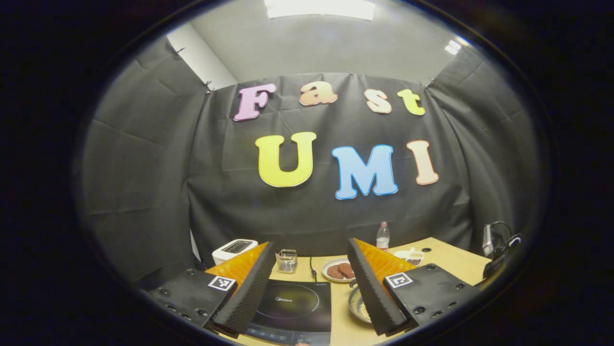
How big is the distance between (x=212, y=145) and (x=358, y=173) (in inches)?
38.93

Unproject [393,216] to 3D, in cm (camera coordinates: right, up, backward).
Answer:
(51.6, -27.2, -77.7)

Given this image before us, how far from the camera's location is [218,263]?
0.44 meters

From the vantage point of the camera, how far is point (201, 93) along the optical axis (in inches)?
37.29

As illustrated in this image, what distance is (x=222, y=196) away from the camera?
85.0 cm

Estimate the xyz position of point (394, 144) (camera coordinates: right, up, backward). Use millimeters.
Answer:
(564, 229, -858)

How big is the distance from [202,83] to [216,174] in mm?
1068

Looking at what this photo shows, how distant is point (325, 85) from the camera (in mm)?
968

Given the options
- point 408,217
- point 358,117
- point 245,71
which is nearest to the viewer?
point 408,217

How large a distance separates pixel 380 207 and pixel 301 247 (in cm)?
52.7

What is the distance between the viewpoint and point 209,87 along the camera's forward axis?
1.07 metres

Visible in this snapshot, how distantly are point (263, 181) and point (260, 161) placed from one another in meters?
0.14

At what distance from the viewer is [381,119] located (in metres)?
0.89

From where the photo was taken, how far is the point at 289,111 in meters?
0.94

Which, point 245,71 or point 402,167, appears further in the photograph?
point 245,71

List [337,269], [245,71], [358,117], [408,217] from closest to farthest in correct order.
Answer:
[337,269]
[408,217]
[358,117]
[245,71]

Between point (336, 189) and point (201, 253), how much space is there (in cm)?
110.3

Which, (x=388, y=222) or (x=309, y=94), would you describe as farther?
(x=309, y=94)

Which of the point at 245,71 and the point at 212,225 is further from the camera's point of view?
the point at 245,71

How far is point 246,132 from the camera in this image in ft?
3.02

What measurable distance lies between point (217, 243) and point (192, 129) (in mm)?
961

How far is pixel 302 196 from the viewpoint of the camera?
846 mm

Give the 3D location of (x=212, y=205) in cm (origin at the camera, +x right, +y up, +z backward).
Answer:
(-61.0, -21.8, -83.8)
